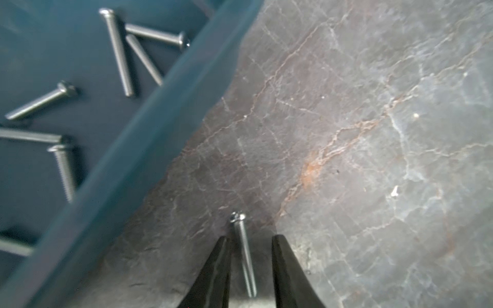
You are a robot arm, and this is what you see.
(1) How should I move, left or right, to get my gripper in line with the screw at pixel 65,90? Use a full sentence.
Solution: Horizontally, the screw at pixel 65,90 is offset from the gripper to the left.
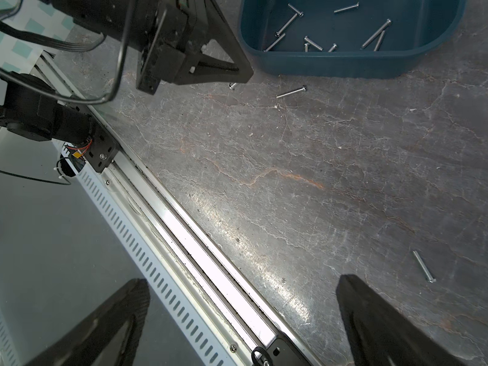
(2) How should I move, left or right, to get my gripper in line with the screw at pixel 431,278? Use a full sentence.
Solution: Horizontally, the screw at pixel 431,278 is offset from the gripper to the right.
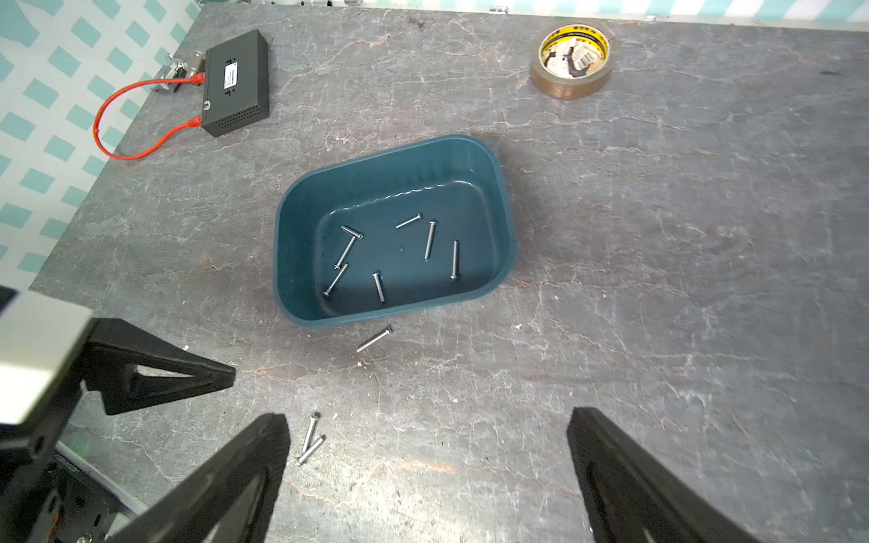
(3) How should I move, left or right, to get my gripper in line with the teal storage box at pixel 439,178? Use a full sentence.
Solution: Horizontally, the teal storage box at pixel 439,178 is offset from the gripper to the right.
